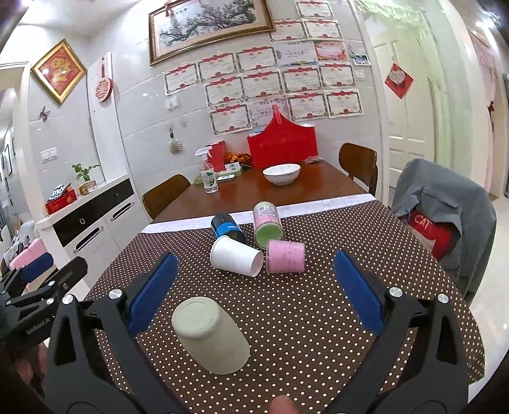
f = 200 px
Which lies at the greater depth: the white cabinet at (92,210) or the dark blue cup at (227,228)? That's the white cabinet.
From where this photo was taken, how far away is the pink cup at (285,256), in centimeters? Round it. Roughly 34 cm from the viewpoint.
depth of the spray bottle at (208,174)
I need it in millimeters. Roughly 921 mm from the viewpoint.
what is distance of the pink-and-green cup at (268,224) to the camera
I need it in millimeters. 428 mm from the camera.
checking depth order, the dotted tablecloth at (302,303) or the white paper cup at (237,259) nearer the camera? That would be the dotted tablecloth.
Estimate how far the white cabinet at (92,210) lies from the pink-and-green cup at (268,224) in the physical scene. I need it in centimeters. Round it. About 131 cm apart.
